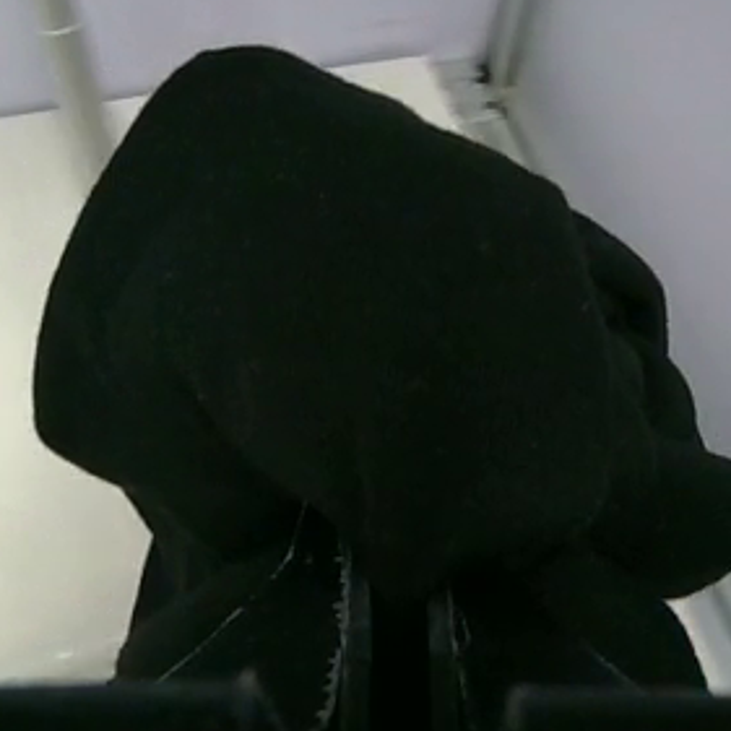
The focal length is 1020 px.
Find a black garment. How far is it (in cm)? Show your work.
Location: (318, 305)
Endpoints: (415, 116), (420, 595)
Size in the image = √((420 - 415)² + (595 - 116)²) = 479 px
True size ≈ 6.1 cm
Distance = focal length · true size / size in the image = 1020 · 6.1 / 479 = 13.0 cm
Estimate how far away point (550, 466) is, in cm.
12.0
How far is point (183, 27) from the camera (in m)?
0.756
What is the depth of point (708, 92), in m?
0.632
